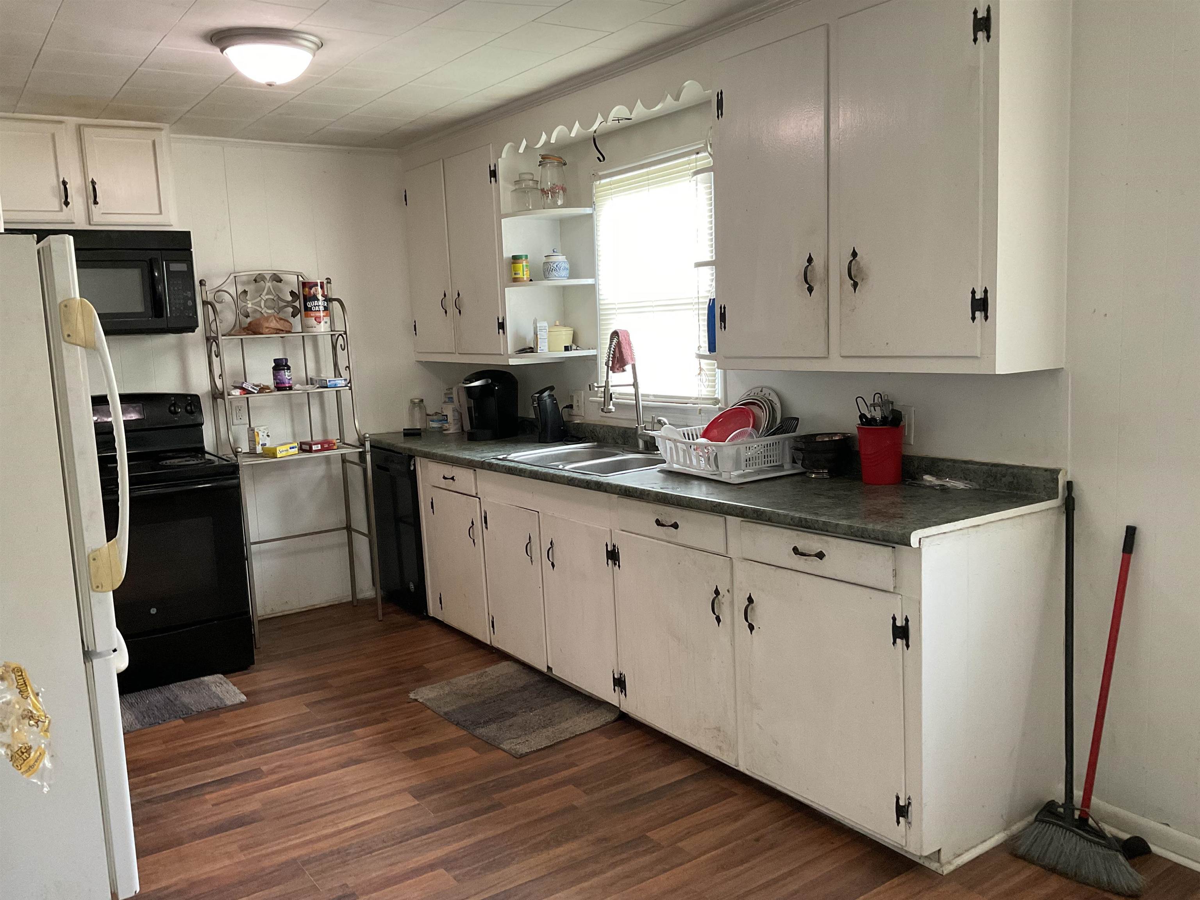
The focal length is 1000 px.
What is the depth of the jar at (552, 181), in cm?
444.4
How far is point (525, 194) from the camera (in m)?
4.26
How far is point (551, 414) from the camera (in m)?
4.55
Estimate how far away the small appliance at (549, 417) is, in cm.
460.2
